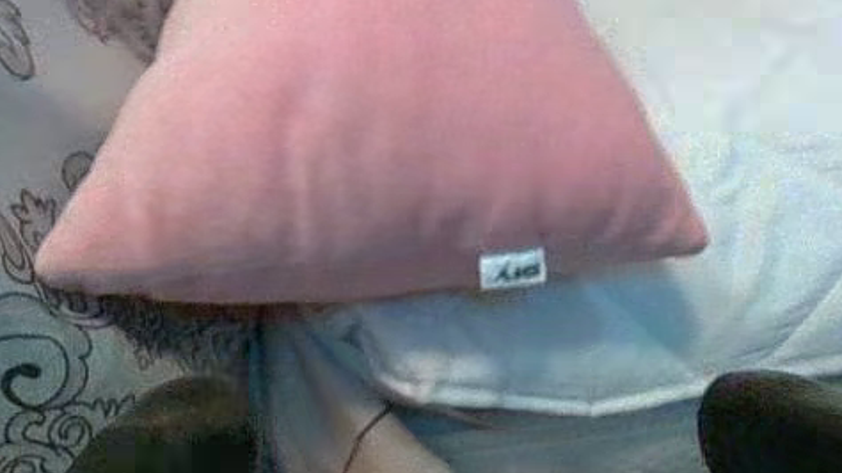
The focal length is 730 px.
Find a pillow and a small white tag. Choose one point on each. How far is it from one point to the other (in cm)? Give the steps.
Pillow: pixel (381, 104), depth ≈ 29.9 cm
Small white tag: pixel (516, 269), depth ≈ 32.5 cm
Gap in the image plane ≈ 8.8 cm
Depth gap = 32.5 − 29.9 = 2.6 cm
Total distance = √(gap in the image plane² + depth gap²) = √(8.8² + 2.6²) = 9.2 cm
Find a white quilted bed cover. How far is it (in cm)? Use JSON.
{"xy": [800, 45], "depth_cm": 44.7}
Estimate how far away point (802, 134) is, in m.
0.406
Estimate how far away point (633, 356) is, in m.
0.390
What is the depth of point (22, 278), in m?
0.284
